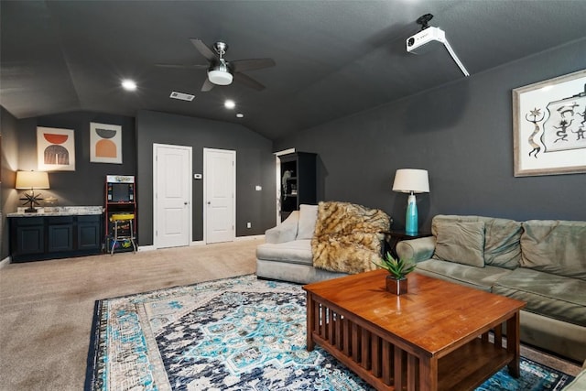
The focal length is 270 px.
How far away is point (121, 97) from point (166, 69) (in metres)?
1.65

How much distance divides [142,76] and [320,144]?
10.3 ft

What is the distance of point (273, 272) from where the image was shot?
3465 millimetres

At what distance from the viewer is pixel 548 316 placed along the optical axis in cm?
185

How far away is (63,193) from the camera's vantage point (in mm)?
5262

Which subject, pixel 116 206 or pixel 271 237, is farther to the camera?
pixel 116 206

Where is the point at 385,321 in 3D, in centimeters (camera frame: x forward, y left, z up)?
(143, -48, -66)

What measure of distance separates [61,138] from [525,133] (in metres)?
7.18

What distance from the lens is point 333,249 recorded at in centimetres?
316

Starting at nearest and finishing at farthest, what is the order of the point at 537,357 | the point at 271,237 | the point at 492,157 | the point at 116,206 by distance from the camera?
the point at 537,357 → the point at 492,157 → the point at 271,237 → the point at 116,206

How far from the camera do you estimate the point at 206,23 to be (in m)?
2.55

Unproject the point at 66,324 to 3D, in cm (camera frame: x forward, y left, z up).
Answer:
(238, 197, -112)

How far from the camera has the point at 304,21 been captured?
2.52 m

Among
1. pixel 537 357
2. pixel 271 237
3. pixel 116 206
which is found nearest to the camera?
pixel 537 357

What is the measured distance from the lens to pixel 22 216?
4422mm

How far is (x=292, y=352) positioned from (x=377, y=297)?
2.38 feet

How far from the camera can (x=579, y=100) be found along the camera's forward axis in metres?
2.40

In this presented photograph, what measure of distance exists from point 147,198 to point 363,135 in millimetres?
4322

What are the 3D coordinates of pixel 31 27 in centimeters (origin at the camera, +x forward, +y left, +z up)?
(249, 237, 153)

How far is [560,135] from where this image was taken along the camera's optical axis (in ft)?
8.29

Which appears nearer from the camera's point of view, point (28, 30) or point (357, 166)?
point (28, 30)

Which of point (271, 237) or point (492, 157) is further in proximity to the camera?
point (271, 237)

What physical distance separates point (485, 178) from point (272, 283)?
2.73 meters
